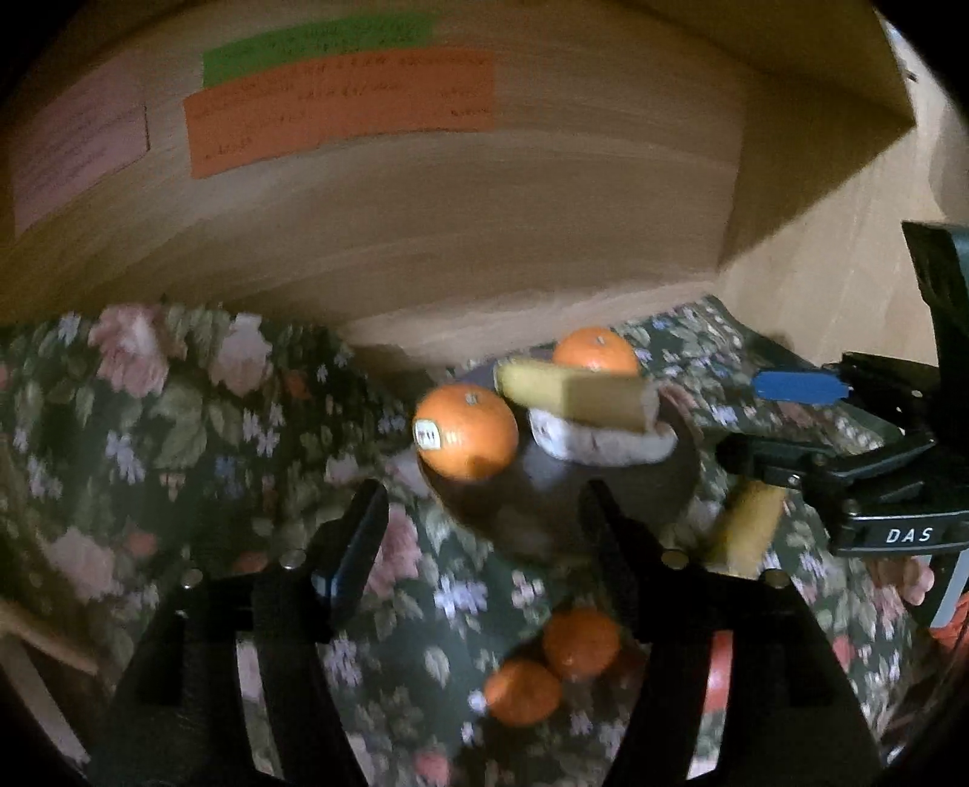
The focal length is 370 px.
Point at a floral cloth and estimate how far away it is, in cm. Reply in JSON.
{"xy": [166, 438], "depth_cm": 13.4}
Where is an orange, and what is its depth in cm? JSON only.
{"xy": [466, 430], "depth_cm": 20.3}
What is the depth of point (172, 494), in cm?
13.9
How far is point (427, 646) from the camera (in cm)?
15.3
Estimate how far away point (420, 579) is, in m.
0.181
